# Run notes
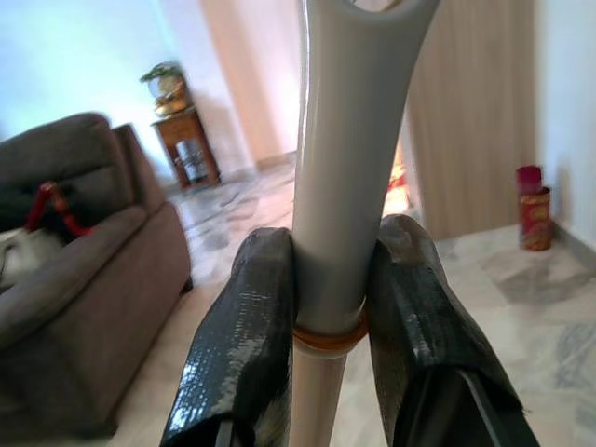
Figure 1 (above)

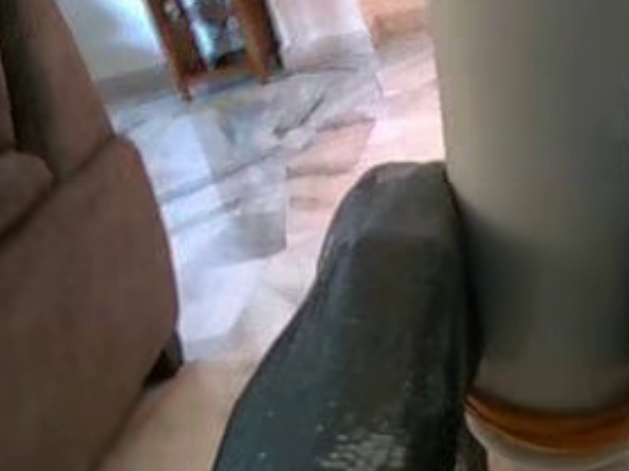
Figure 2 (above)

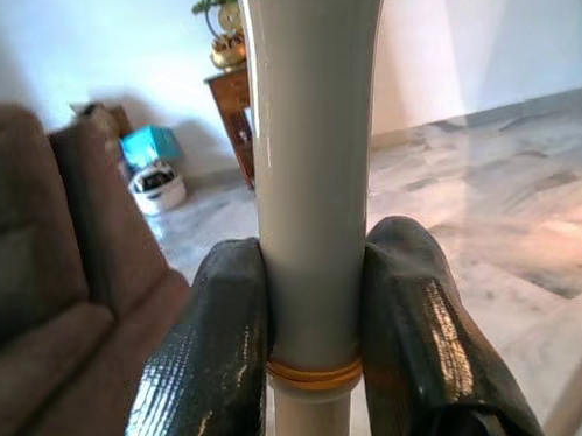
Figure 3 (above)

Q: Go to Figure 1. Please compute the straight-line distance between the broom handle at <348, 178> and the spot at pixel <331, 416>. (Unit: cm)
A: 9.4 cm.
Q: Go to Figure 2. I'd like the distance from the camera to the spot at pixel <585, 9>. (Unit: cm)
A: 7.3 cm.
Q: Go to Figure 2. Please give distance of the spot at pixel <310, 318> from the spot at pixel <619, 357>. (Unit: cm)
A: 3.2 cm.
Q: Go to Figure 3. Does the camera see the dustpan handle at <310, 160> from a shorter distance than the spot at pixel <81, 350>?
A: Yes.
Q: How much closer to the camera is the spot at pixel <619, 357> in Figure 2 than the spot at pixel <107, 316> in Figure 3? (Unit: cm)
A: 78.7 cm.
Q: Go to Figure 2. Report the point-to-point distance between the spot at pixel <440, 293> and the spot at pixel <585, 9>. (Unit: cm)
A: 2.7 cm.
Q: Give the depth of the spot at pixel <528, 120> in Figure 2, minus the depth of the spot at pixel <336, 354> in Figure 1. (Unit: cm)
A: -2.0 cm.
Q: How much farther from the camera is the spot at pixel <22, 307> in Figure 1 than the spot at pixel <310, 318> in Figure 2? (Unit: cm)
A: 81.1 cm.
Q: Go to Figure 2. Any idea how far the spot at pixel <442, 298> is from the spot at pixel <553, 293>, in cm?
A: 1.7 cm.
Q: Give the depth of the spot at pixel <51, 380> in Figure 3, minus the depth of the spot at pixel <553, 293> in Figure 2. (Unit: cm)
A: 67.2 cm.
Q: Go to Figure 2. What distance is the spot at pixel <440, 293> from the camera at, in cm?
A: 7.4 cm.
